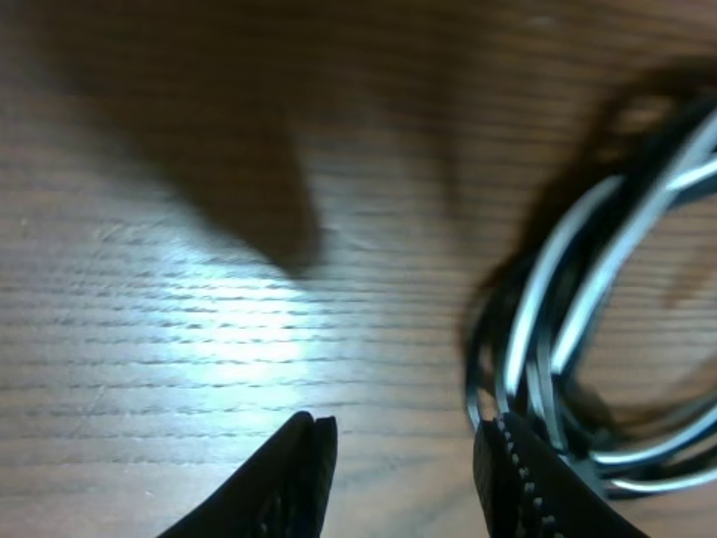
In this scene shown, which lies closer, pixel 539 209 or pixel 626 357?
pixel 539 209

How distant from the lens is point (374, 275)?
121mm

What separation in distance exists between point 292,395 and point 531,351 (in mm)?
66

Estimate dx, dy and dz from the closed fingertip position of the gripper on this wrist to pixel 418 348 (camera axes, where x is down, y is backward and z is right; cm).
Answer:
(-1.1, -4.0, 0.8)

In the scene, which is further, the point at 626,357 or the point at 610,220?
the point at 626,357

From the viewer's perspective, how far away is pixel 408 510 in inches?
6.72

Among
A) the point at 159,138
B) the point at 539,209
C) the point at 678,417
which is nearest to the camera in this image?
the point at 159,138

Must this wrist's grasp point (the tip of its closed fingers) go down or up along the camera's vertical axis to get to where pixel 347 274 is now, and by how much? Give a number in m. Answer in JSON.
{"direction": "up", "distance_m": 0.033}

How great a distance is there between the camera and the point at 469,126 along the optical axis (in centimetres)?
10.6

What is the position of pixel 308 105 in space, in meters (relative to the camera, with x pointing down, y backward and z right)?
(-0.033, -0.099, -0.010)

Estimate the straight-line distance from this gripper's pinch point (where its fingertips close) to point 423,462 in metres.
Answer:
0.07

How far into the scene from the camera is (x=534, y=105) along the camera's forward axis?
0.11 meters

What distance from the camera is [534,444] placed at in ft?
0.25

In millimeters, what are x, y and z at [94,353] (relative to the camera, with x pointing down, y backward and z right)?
(20, -119, -61)

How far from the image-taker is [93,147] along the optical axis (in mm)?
97

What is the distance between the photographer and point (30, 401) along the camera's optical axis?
123 mm

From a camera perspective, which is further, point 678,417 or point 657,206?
point 678,417

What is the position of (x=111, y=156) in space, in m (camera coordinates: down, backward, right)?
(-0.022, -0.099, -0.048)

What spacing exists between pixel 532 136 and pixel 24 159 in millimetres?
104

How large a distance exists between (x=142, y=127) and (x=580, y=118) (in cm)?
9.4

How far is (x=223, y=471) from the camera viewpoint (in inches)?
5.73

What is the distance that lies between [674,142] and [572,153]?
2.3cm

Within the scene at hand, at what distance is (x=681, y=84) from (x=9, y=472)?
19.4 cm

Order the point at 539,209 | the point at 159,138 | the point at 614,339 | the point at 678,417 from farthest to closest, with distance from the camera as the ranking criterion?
1. the point at 678,417
2. the point at 614,339
3. the point at 539,209
4. the point at 159,138

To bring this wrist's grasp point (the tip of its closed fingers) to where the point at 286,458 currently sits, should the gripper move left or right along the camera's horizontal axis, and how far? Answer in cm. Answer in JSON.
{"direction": "left", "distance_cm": 2.0}

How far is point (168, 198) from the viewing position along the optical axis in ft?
0.34

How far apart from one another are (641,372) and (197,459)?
144 millimetres
